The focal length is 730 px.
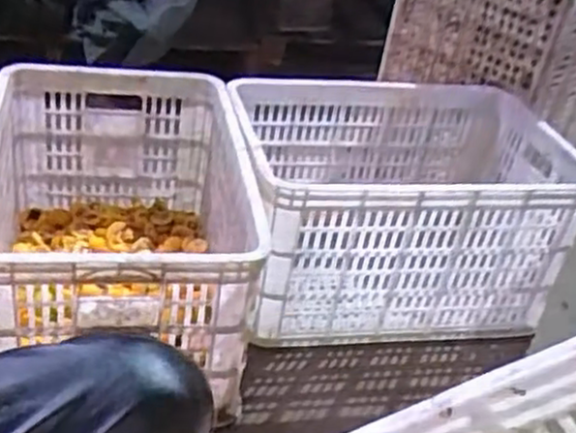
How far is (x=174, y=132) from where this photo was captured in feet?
4.004

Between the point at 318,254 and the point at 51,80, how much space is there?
0.497 m

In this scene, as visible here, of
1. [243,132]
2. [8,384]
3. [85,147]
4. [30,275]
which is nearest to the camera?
[8,384]

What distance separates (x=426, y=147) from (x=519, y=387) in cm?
91.5

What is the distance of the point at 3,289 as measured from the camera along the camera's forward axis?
0.764m

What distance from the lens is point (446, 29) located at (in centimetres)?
138.7

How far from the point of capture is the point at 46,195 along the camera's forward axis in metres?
1.236

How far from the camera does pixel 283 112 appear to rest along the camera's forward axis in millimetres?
1229

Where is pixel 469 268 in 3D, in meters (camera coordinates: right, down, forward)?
(0.265, 0.078, 1.095)

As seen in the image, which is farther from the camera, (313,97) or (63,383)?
(313,97)

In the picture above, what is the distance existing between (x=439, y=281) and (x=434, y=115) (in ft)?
1.074

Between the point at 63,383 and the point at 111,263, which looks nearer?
the point at 63,383

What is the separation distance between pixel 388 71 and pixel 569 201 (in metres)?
0.544

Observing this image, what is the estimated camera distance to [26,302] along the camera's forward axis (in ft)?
2.558

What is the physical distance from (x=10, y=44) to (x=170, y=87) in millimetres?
566

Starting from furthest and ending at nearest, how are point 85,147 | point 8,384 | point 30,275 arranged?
point 85,147, point 30,275, point 8,384

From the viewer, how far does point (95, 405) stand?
0.411m

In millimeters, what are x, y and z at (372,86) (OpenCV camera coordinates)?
(138, -214, 1247)

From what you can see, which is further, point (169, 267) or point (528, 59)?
point (528, 59)

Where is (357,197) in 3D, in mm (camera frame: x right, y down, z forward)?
(90, -25, 970)

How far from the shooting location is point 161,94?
3.854 feet

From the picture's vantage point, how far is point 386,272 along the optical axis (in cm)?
107.4

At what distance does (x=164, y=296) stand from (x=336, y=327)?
0.385 meters
